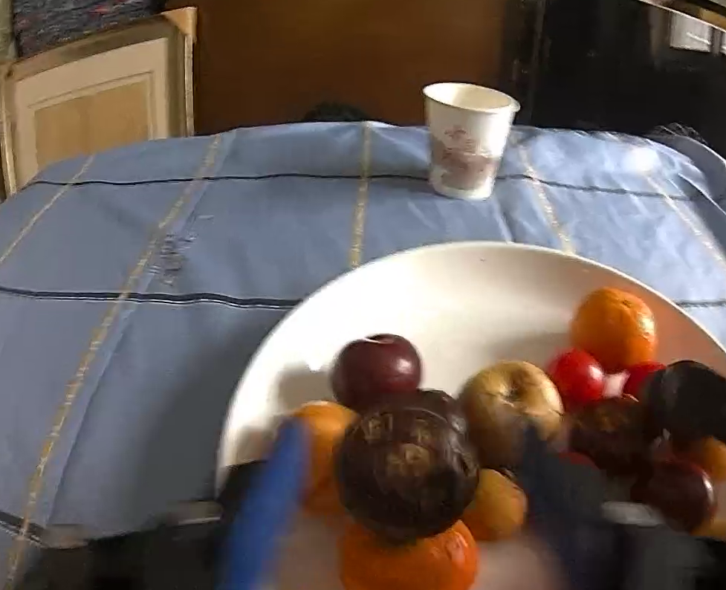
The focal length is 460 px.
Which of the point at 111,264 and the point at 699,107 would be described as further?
the point at 699,107

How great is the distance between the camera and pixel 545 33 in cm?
90.9

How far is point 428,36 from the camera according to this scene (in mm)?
1017

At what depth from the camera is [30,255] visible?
1.044ft

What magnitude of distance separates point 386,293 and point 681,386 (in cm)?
15.1

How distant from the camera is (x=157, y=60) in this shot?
0.974 metres

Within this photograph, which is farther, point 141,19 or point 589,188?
point 141,19

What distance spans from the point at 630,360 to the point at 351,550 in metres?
0.159

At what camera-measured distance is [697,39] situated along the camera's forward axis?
845mm

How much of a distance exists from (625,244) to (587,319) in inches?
6.39

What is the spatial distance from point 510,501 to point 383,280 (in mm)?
130

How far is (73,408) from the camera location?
213 mm

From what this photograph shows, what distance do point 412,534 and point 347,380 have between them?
75 millimetres

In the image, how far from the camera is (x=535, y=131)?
46.3 cm

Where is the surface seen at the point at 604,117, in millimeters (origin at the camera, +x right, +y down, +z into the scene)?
(624, -478, 1021)

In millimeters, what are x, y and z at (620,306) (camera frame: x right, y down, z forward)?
(128, 5, 203)

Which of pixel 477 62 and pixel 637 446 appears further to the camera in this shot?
pixel 477 62

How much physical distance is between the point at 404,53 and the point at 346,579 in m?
1.160

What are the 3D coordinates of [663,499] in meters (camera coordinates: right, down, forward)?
(0.114, 0.079, 0.135)

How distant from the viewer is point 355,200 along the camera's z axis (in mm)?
369

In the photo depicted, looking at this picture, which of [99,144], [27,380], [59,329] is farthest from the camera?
[99,144]

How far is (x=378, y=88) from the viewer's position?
1097 millimetres

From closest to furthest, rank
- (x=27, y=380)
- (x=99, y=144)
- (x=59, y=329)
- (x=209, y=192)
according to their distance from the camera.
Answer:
(x=27, y=380), (x=59, y=329), (x=209, y=192), (x=99, y=144)
